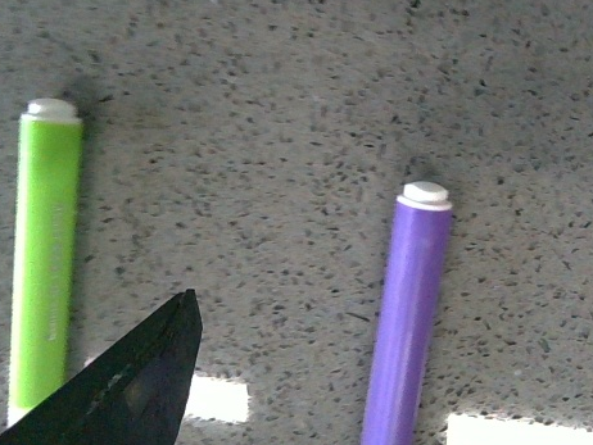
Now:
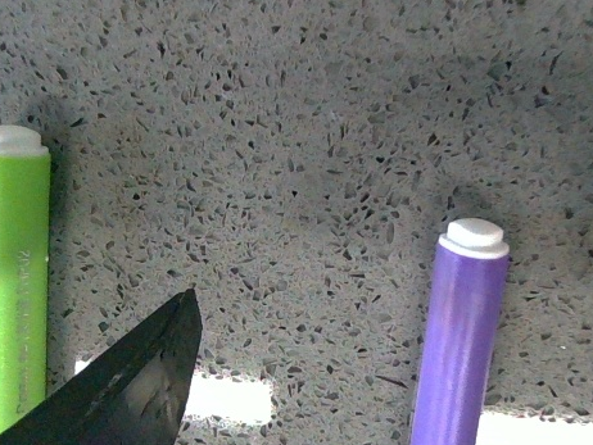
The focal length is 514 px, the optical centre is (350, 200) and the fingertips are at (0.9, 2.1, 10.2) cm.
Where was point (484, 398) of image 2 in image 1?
[431, 327]
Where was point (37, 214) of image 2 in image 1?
[69, 174]
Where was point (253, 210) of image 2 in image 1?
[249, 174]
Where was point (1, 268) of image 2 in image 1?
[38, 219]
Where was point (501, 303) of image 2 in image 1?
[447, 251]
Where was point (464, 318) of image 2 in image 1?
[416, 259]
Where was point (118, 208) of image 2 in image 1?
[137, 170]
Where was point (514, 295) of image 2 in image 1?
[457, 246]
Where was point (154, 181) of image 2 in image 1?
[168, 148]
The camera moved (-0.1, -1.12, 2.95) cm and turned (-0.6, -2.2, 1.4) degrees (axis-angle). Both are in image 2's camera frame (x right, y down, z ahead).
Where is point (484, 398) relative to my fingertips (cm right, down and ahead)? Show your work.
In image 1: (431, 327)
Lens distortion: small
With the camera's turn undone = (431, 327) rotated by (0.6, 2.2, -1.4) degrees = (454, 320)
Parallax in y = 320 - 398 = -78 px
Pixels from centre = 320 - 200 = 120 px
Depth = (focal length * move down - pixels from centre * move ahead) / parallax = (514 * (-1.12) - 120 * 2.95) / (-78) = (-575.68 - 354) / (-78) = -929.68 / (-78) = 11.9 cm
Right of the camera = (x - centre x) * depth / focal length = (484 - 350) * 11.9 / 514 = 3.1 cm
Down from the camera = (y - centre y) * depth / focal length = (398 - 200) * 11.9 / 514 = 4.6 cm
Offset = (right, down, depth) - fingertips = (3.1, 4.6, 11.9) - (0.9, 2.1, 10.2) = (2.2, 2.5, 1.7) cm
Between the fingers? no
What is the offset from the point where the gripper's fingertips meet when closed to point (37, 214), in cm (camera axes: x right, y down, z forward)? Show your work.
In image 1: (69, 174)
Lens distortion: small
With the camera's turn undone = (69, 174) rotated by (0.6, 2.2, -1.4) degrees = (93, 176)
Parallax in x = 93 - 37 = 56 px
Pixels from centre = 93 - 350 = -257 px
Depth = (focal length * move right - pixels from centre * move ahead) / parallax = (514 * (-0.1) - (-257) * 2.95) / 56 = (-51.4 - (-758.15)) / 56 = 706.75 / 56 = 12.6 cm
Right of the camera = (x - centre x) * depth / focal length = (37 - 350) * 12.6 / 514 = -7.7 cm
Down from the camera = (y - centre y) * depth / focal length = (214 - 200) * 12.6 / 514 = 0.3 cm
Offset = (right, down, depth) - fingertips = (-7.7, 0.3, 12.6) - (0.9, 2.1, 10.2) = (-8.6, -1.8, 2.4) cm
Between the fingers? no
